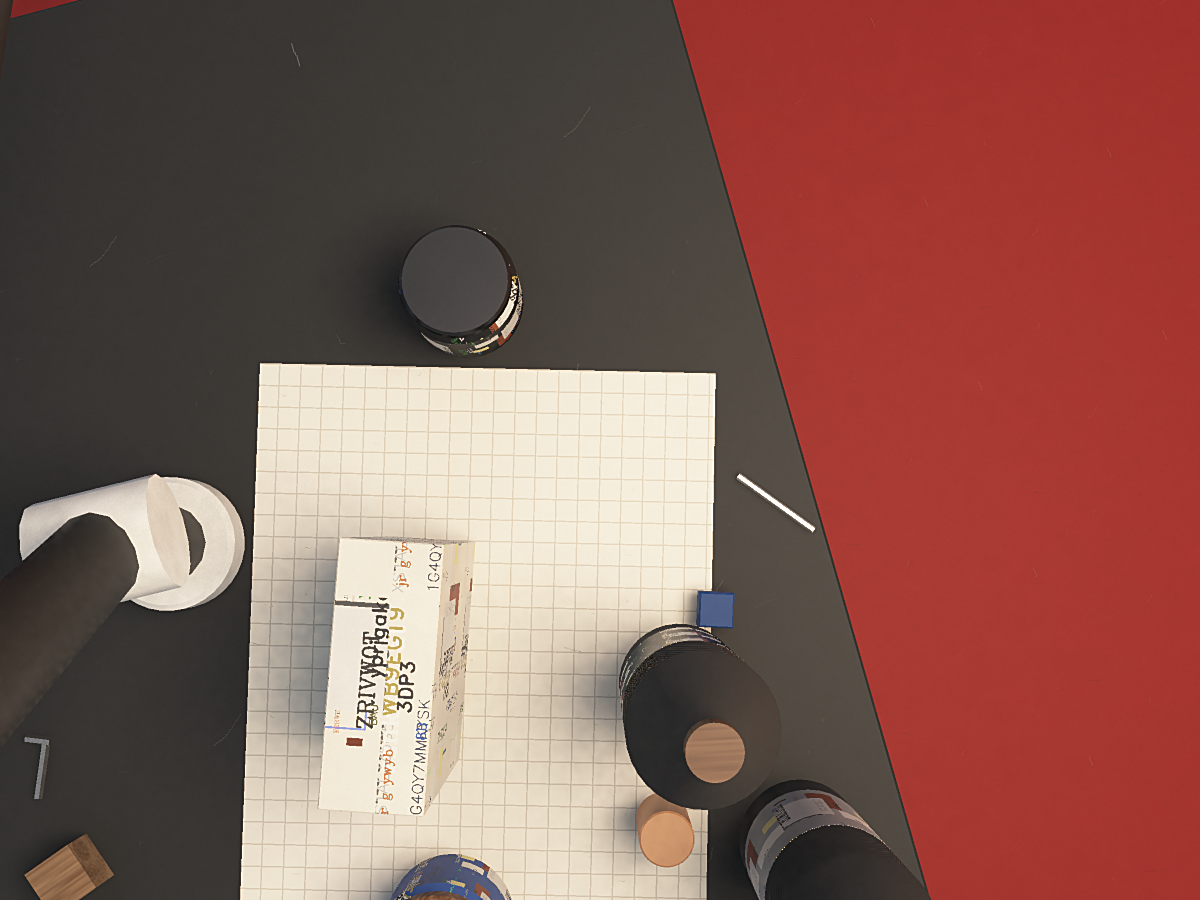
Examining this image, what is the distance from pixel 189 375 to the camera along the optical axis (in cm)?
101.9

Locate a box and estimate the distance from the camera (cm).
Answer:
(395, 673), 80.1 cm

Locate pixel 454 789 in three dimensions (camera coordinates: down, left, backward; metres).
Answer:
(0.246, 0.105, -1.001)

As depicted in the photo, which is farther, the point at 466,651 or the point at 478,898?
the point at 466,651

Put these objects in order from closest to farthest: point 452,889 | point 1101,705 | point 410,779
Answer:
point 410,779 → point 452,889 → point 1101,705

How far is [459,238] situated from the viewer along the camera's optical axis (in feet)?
3.035

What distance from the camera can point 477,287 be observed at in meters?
0.923

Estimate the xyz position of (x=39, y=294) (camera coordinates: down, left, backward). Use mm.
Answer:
(-115, 415, -1022)

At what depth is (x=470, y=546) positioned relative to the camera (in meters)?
0.974

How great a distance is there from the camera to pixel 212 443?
1.016 metres

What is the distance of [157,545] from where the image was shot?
2.728 feet

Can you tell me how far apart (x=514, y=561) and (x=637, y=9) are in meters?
0.422

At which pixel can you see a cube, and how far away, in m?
(70, 872), 0.962 m

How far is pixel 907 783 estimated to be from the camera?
1936mm

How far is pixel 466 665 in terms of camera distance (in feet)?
3.301

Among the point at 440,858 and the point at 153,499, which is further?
the point at 440,858

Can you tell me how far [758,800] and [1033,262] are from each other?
122.7cm

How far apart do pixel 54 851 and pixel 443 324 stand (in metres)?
0.479

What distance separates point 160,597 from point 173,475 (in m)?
0.094
